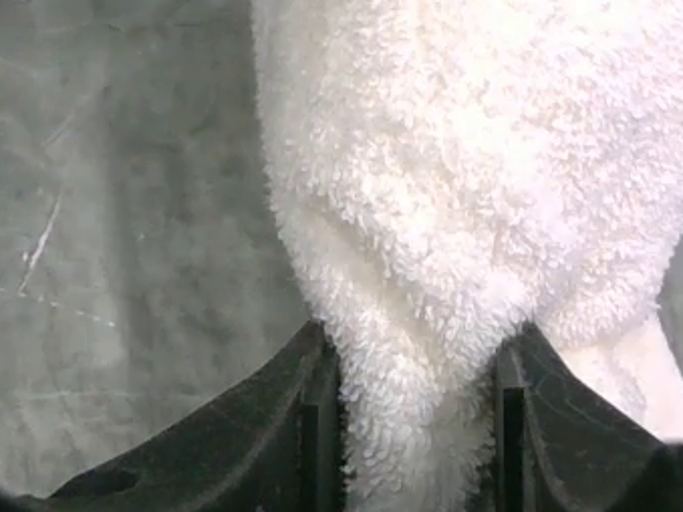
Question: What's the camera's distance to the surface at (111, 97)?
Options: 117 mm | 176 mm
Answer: 176 mm

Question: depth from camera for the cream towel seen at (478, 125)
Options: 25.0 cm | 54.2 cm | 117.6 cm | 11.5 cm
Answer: 11.5 cm

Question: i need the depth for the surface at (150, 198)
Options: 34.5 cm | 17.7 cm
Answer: 17.7 cm

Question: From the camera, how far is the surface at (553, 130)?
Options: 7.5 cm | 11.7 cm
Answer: 11.7 cm

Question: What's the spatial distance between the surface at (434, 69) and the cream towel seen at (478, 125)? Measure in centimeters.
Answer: 1.0 cm

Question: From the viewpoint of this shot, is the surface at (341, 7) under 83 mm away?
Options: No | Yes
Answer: No

